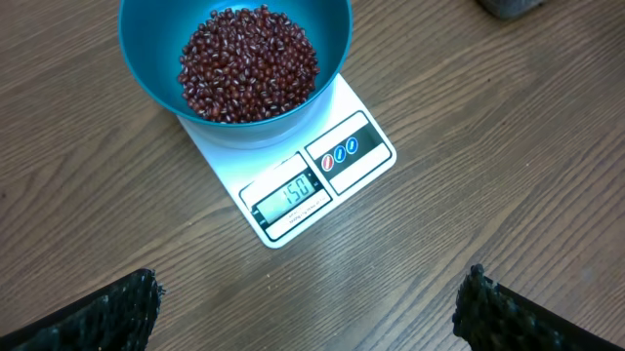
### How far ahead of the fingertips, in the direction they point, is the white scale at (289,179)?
Still 7.5in.

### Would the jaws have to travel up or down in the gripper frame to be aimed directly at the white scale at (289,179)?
Shift down.

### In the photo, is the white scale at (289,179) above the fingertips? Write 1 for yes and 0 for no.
1.

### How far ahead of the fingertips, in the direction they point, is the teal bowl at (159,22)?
Still 8.6in.

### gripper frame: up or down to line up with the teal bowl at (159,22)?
It's up in the gripper's frame.

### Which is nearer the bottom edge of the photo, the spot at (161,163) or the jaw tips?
The jaw tips are nearer the bottom of the photo than the spot at (161,163).

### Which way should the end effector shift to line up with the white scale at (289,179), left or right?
Left, as far as I can tell.

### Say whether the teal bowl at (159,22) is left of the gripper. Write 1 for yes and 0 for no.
1

